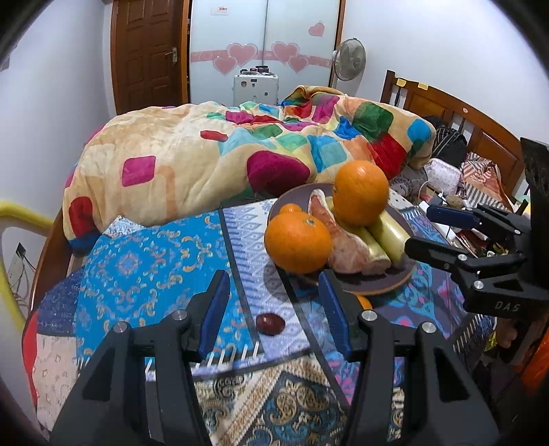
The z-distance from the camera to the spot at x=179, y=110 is 72.9 cm.
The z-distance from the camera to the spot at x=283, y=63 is 160.8 cm.
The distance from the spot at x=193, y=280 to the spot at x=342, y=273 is 15.3 cm.
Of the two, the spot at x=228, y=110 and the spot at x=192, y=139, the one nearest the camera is the spot at x=192, y=139.
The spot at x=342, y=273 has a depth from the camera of 20.3 cm.
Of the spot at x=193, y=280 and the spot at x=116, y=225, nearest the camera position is the spot at x=193, y=280.
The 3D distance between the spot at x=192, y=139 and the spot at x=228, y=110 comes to 45.8 cm.
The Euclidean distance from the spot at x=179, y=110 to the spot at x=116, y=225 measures 63.5 cm.
